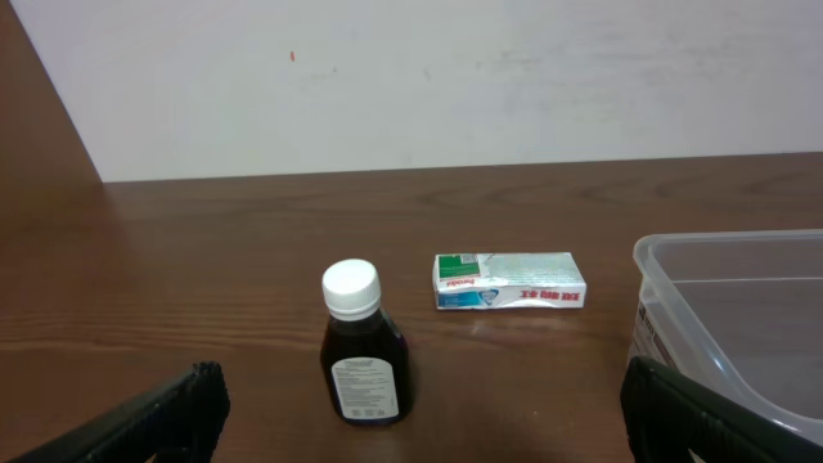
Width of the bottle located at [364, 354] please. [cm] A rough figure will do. 5 cm
